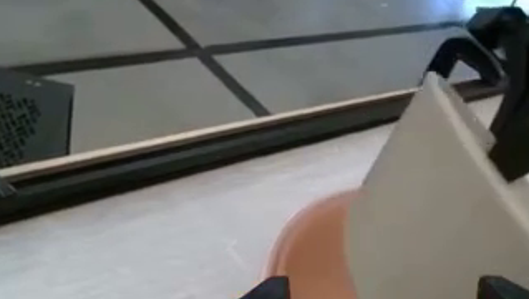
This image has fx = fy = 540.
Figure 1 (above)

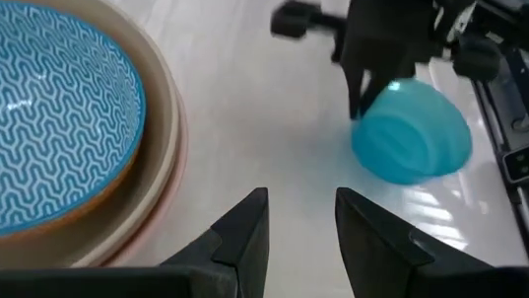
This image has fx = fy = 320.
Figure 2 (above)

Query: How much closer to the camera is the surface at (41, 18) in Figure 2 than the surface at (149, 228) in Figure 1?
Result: 0.16 m
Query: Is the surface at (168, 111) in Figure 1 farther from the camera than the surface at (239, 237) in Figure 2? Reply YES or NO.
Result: YES
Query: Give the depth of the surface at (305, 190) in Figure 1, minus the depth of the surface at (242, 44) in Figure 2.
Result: 0.06 m
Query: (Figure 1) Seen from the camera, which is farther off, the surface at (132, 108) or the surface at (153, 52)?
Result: the surface at (153, 52)
